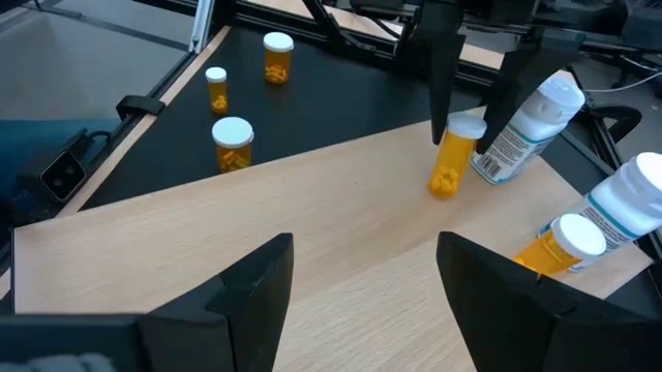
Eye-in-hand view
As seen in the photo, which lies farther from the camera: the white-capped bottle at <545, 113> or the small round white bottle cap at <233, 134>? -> small round white bottle cap
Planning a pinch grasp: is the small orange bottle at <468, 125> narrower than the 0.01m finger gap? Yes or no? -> No.
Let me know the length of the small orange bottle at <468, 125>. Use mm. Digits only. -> 65
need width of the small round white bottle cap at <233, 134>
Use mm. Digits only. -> 45
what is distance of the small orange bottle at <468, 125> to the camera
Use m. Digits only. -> 0.227
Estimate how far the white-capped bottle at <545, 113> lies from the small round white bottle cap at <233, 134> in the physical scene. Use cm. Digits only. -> 30.1
